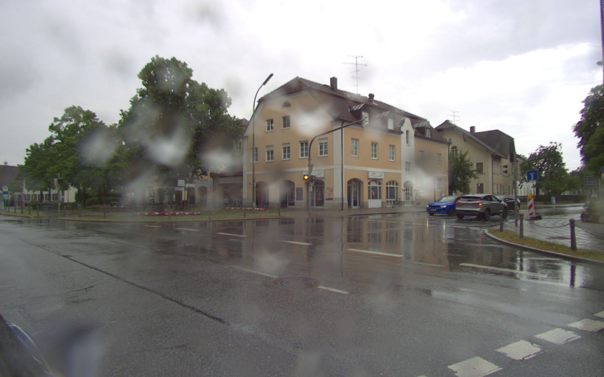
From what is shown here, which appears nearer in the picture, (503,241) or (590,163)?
(503,241)

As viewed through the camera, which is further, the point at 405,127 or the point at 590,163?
the point at 405,127

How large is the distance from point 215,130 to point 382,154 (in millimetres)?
16665

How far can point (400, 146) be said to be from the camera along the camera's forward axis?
36082 mm

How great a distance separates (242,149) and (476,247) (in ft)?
104

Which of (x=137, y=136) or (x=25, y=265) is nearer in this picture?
(x=25, y=265)

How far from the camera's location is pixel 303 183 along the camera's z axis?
32027mm

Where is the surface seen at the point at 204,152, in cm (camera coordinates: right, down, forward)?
(-842, -305, 2858)

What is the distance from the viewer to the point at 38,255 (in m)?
8.08

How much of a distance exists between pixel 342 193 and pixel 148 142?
16.4 metres

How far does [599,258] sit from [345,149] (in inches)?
912

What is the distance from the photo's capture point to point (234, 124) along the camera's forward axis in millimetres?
31138

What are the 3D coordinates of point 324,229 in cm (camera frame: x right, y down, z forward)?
(223, 391, 3255)

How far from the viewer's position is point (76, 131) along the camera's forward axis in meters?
48.2

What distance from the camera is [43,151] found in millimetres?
52275

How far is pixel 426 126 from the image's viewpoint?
131 ft

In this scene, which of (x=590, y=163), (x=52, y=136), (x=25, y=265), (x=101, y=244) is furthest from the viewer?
(x=52, y=136)

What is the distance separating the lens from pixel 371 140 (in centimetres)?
3274

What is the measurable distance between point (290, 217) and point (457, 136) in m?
43.1

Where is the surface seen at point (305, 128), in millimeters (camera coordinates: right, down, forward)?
(355, -5628, 32070)

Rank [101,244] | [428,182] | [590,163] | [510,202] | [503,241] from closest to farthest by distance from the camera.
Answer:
1. [101,244]
2. [503,241]
3. [510,202]
4. [590,163]
5. [428,182]

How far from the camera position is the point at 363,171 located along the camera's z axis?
31.7m

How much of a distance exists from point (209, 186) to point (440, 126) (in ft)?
135
